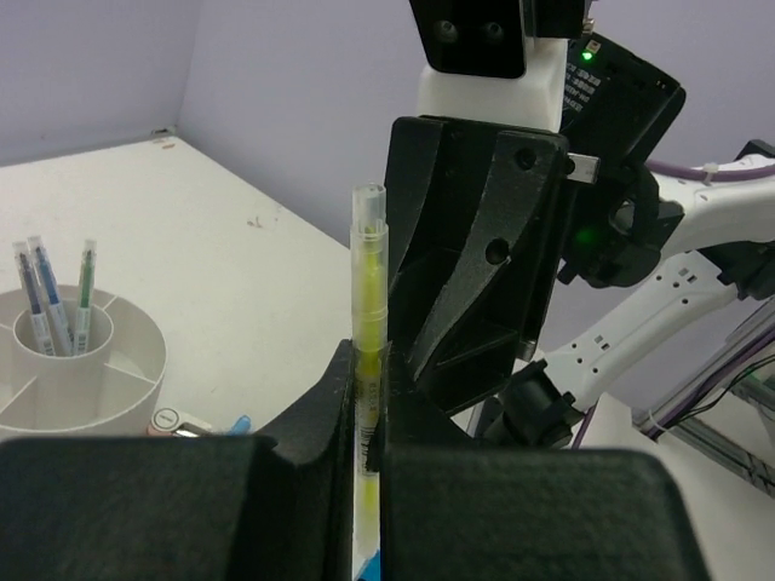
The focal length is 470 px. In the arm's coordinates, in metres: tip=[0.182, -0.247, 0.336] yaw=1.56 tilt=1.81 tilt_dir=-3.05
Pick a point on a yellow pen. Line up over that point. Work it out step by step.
Yellow pen: pixel (368, 291)
Where the gripper would land: below the picture
Error right in the picture ≈ -0.014 m
Error up in the picture ≈ -0.009 m (as if seen from straight overhead; perspective puts the point's pixel above the landing spot)
Picture right, in the arm's axes = (cos(yaw), sin(yaw)) = (cos(1.56), sin(1.56)) = (0.011, 1.000)
Picture up, in the arm's axes = (-sin(yaw), cos(yaw)) = (-1.000, 0.011)
Move = error right * picture right + error up * picture up = -0.014 * (0.011, 1.000) + (-0.009) * (-1.000, 0.011) = (0.009, -0.014) m
Target = tip + move = (0.182, -0.247) + (0.009, -0.014) = (0.191, -0.261) m
Length of the move = sqrt(0.009^2 + (-0.014)^2) = 0.017 m
Already lined up (within 0.02 m)? 0.017 < 0.02, so yes
